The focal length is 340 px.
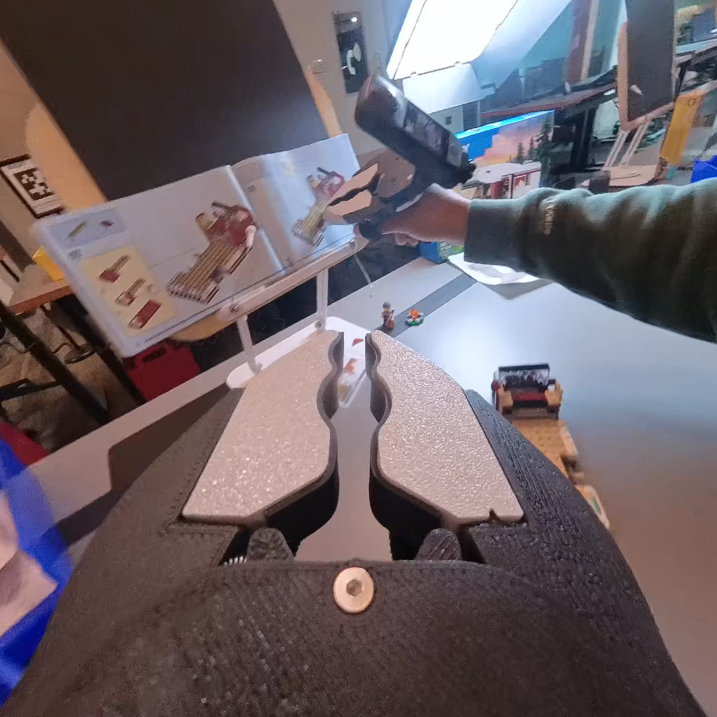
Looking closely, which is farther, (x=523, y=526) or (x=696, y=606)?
(x=696, y=606)

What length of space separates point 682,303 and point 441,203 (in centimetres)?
23.4

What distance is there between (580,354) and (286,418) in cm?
46.2

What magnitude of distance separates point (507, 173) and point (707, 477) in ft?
2.00

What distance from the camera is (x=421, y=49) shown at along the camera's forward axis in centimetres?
59.9

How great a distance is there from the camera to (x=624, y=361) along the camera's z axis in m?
0.41

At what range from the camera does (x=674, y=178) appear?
3.156ft

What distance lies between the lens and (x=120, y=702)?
3.9cm

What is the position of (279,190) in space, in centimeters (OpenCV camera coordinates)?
(-9.4, -19.6, 39.3)

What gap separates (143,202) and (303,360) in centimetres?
32.2

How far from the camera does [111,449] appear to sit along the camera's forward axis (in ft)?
1.55

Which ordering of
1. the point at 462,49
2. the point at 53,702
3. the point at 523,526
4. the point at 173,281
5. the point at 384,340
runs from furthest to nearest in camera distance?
1. the point at 462,49
2. the point at 173,281
3. the point at 384,340
4. the point at 523,526
5. the point at 53,702

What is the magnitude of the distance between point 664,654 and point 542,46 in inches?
218.22

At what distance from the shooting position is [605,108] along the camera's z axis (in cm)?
384.4

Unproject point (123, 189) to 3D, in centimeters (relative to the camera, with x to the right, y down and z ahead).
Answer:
(-22.2, -15.9, 31.5)

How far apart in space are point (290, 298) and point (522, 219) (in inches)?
75.07

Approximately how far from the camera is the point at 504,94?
2989 millimetres

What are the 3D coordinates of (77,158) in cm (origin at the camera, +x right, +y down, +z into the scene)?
(-24.8, -17.6, 29.5)

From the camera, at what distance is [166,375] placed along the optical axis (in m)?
1.72

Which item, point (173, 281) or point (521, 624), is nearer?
point (521, 624)

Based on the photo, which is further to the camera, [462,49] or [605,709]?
[462,49]

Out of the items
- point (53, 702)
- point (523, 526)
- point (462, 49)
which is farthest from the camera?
point (462, 49)

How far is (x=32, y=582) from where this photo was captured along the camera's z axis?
305 mm
